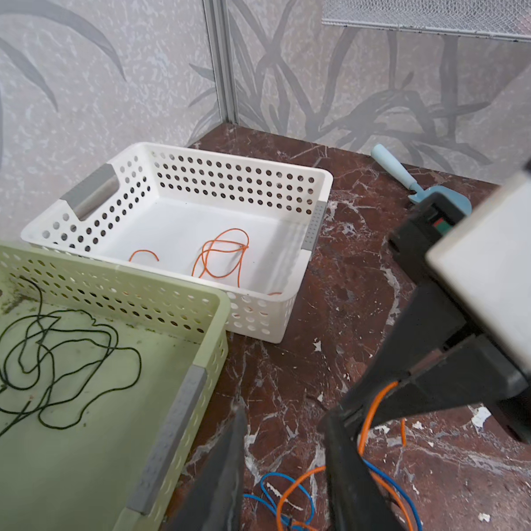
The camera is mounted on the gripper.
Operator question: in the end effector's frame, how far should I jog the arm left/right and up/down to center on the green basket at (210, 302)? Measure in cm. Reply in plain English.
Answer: The in-plane displacement from the gripper axis to the green basket at (210, 302) amounts to 6.6 cm left and 6.0 cm down.
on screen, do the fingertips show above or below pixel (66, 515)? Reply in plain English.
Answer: The fingertips appear above pixel (66, 515) in the image.
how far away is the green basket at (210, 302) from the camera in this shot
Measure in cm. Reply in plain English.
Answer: The green basket sits 26.5 cm from the camera.
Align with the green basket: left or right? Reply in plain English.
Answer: To reach the green basket, the hand has to go left.
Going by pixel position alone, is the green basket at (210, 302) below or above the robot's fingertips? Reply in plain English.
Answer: In the image, the green basket at (210, 302) is above the robot's fingertips.
